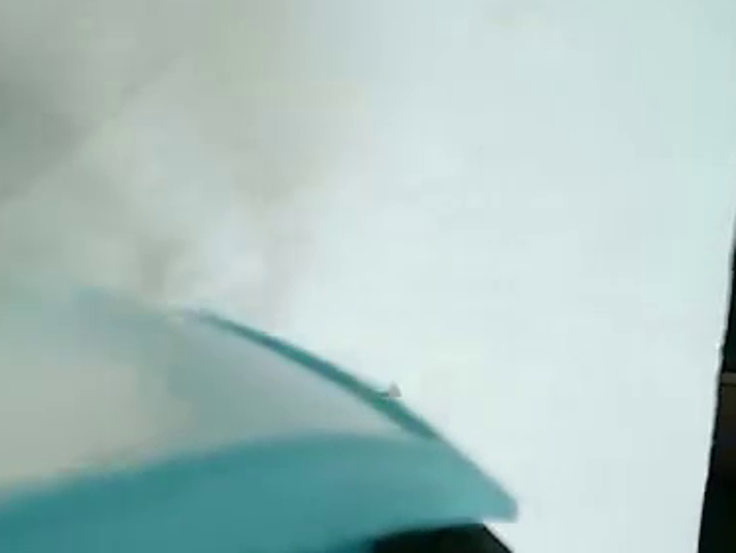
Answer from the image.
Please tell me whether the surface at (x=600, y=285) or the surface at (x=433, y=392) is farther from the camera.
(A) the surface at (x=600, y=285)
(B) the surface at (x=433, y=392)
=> A
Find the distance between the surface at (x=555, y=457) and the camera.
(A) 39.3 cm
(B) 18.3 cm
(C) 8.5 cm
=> A
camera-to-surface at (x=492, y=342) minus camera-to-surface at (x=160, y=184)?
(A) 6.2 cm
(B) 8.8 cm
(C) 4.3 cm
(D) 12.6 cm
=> B
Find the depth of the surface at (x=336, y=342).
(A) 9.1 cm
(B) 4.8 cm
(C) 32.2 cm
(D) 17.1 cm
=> C
